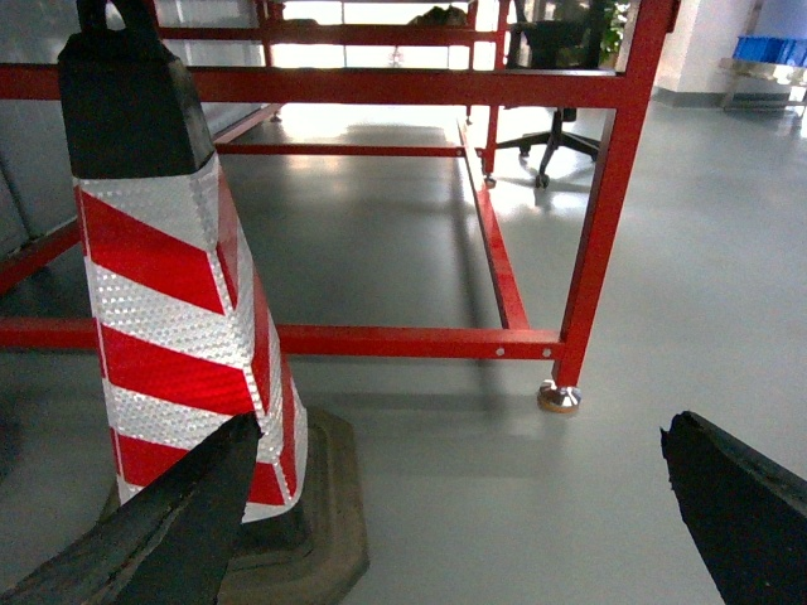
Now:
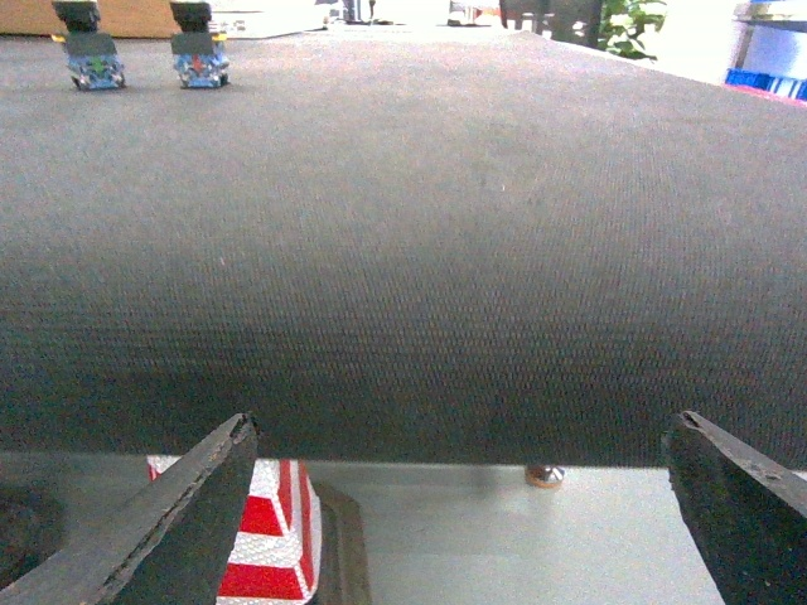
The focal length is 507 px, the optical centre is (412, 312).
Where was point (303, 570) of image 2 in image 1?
[283, 469]
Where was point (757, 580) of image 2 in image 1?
on the gripper
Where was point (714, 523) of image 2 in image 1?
on the gripper
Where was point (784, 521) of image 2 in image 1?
on the gripper
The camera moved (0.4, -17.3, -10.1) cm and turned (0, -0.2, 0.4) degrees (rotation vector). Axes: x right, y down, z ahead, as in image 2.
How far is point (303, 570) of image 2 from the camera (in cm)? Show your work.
Match in image 1: (283, 469)
Lens distortion: small
Without the rotation = (283, 469) rotated by (0, 0.2, -0.4) degrees = (286, 470)
Parallax in y = 470 - 570 = -100 px
Pixels from centre = 470 - 312 = 158 px
Depth = (focal length * move down - pixels from centre * move ahead) / parallax = (507 * (-17.3) - 158 * (-10.1)) / (-100) = (-8771.1 - (-1595.8)) / (-100) = -7175.3 / (-100) = 71.8 cm
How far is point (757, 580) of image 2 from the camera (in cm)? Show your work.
Match in image 1: it moves with the camera, so can't triangulate
Estimated depth: about 7.8 cm
